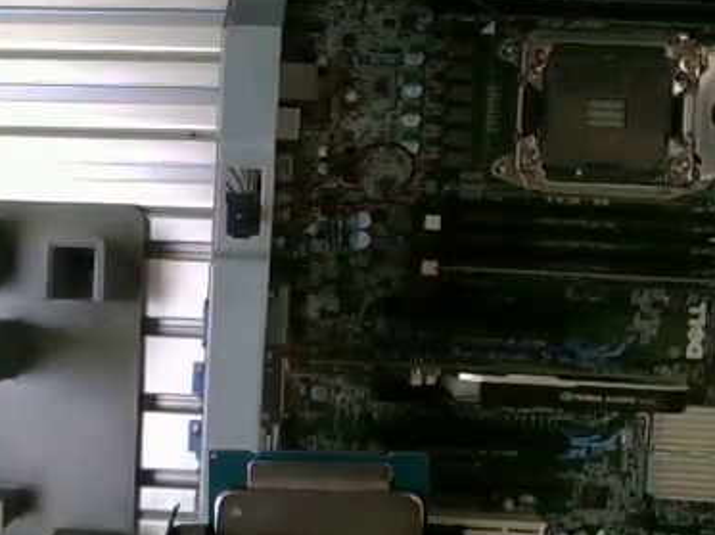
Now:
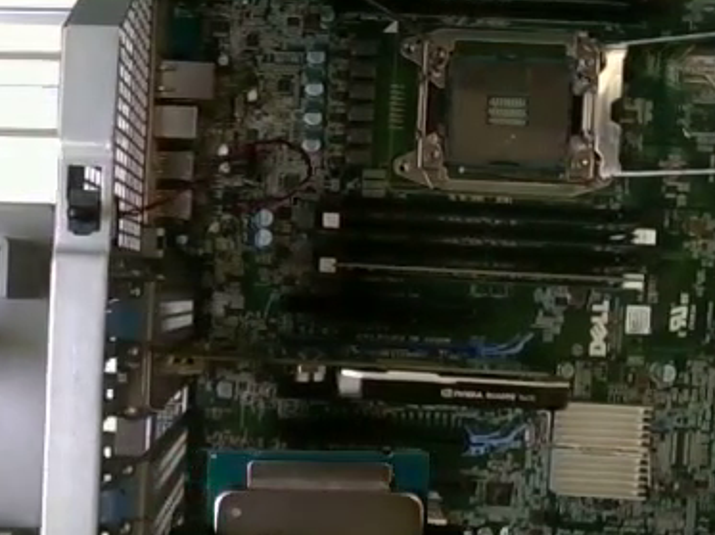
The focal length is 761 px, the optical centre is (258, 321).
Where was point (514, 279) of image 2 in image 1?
[611, 281]
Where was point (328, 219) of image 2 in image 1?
[430, 221]
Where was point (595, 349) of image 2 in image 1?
[692, 352]
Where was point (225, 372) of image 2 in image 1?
[319, 376]
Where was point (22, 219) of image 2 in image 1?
[109, 221]
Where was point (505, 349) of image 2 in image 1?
[605, 352]
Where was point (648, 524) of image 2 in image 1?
out of view
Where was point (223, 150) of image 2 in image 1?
[322, 152]
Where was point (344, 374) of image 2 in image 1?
[461, 378]
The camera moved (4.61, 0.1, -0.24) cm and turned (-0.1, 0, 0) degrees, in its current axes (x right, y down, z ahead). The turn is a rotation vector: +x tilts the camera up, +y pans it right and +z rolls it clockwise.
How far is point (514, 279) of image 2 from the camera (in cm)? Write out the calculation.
Match in image 1: (611, 281)
Lens distortion: small
With the camera's turn undone = (611, 281) rotated by (0.1, 0, 0) degrees = (611, 280)
Shift in x = 611 - 514 = 97 px
Pixels from centre = 611 - 258 = 353 px
Depth = (focal length * move right - pixels from centre * move ahead) / shift = (761 * 4.61 - 353 * (-0.24)) / 97 = (3508.21 - (-84.72)) / 97 = 3592.93 / 97 = 37.0 cm
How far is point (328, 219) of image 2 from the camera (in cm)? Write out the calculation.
Match in image 1: (430, 221)
Lens distortion: small
With the camera's turn undone = (430, 221) rotated by (0.1, 0, 0) degrees = (430, 220)
Shift in x = 430 - 328 = 102 px
Pixels from centre = 430 - 258 = 172 px
Depth = (focal length * move right - pixels from centre * move ahead) / shift = (761 * 4.61 - 172 * (-0.24)) / 102 = (3508.21 - (-41.28)) / 102 = 3549.49 / 102 = 34.8 cm
